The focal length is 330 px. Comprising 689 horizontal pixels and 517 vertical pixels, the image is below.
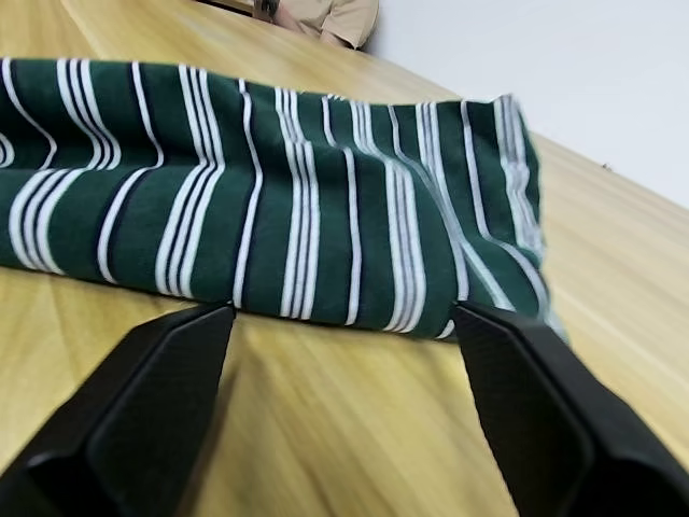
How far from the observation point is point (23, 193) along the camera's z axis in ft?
0.369

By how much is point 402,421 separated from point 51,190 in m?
0.147

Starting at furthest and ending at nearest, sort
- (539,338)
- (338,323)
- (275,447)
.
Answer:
1. (338,323)
2. (275,447)
3. (539,338)

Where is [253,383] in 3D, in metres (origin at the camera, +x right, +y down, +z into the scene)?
(-0.030, 0.034, 0.105)

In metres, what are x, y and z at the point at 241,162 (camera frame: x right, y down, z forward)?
(-0.045, -0.050, 0.141)

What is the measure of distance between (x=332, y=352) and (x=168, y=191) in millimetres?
88

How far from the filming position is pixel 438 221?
14.2cm

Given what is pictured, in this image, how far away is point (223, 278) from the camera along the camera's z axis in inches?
4.65

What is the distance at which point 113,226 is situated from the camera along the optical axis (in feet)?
0.373

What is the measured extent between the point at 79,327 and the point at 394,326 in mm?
108

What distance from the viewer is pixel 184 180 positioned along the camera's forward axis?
0.131 metres

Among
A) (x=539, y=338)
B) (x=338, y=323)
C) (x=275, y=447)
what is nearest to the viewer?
(x=539, y=338)

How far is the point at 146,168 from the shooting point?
0.134 meters

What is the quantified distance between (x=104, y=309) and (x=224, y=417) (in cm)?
5.8

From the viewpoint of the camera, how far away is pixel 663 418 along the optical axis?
0.140m

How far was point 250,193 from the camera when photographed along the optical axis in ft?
0.443

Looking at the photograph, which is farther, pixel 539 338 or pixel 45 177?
pixel 45 177

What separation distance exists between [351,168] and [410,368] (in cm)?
8.5

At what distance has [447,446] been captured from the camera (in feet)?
0.349

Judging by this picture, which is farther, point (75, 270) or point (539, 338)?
point (75, 270)

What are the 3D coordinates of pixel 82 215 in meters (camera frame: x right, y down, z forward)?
(-0.091, -0.022, 0.113)

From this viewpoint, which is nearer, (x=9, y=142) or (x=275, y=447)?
(x=275, y=447)
